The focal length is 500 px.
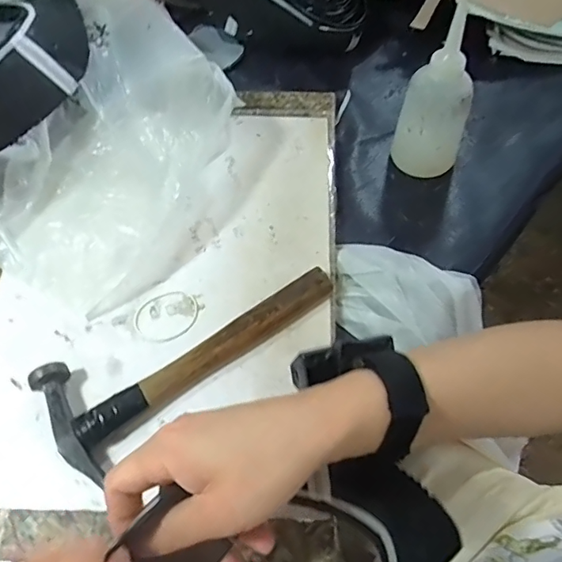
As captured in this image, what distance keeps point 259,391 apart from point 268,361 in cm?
2.6

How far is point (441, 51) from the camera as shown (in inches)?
16.48

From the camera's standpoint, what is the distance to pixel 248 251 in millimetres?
453

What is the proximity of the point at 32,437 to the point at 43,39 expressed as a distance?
1.138ft

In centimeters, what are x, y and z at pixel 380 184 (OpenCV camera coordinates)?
(9.9, -9.5, 50.0)

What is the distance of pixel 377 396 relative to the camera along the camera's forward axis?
0.851 feet

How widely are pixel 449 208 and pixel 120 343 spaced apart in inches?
13.09

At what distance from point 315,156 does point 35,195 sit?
26.7 cm

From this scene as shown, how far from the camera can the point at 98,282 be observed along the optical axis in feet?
1.401

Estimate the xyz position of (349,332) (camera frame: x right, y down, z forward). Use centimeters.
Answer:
(5.8, 4.4, 42.9)

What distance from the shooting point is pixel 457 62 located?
419 millimetres

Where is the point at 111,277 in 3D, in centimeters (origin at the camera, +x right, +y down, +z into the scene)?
(-14.4, -0.3, 42.9)

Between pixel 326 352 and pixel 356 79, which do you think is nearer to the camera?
pixel 326 352

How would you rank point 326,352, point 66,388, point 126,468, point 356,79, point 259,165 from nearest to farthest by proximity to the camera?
1. point 126,468
2. point 326,352
3. point 66,388
4. point 259,165
5. point 356,79

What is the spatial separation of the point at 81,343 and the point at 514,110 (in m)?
0.530

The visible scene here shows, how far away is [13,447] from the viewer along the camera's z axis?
36.8cm

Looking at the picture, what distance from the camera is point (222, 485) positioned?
0.236 m

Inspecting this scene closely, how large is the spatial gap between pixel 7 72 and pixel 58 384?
268 mm

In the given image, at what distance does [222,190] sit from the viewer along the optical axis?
0.482 m

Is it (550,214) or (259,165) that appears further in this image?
(550,214)

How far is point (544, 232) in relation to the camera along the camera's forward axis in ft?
4.282

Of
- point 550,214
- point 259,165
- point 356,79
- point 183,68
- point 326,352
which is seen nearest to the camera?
point 326,352
